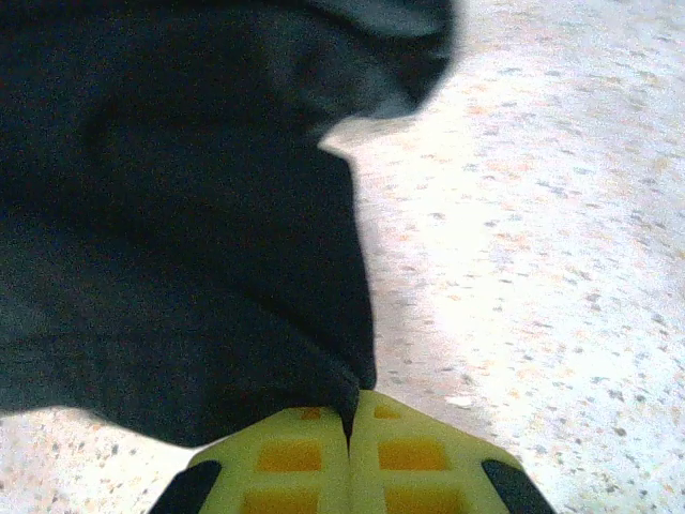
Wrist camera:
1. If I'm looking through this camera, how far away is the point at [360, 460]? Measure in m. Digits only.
0.064
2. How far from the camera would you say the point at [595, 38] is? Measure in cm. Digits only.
16.5
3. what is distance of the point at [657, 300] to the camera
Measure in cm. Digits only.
16.8
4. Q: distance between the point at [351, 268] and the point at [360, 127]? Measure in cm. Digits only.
5.6
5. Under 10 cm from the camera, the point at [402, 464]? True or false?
True.
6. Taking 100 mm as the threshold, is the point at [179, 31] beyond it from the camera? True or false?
True.
